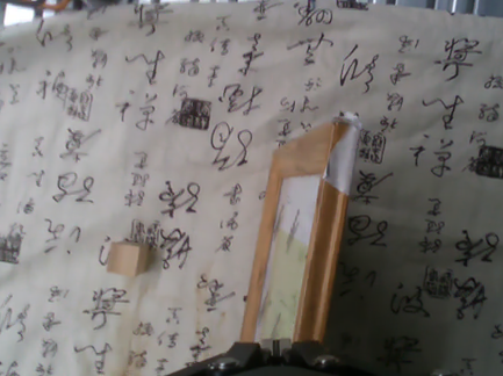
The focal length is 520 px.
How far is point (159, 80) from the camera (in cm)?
54.3
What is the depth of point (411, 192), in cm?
53.4
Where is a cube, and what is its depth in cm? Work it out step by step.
Location: (128, 253)
Edge pixels: (108, 256), (148, 262)
Size in the image = sqrt((148 - 108)^2 + (262 - 256)^2) = 40 px
Actual size: about 3.9 cm
Depth = focal length * actual size / size in the image = 520 * 3.9 / 40 = 50.7 cm
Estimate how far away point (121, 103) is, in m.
0.55
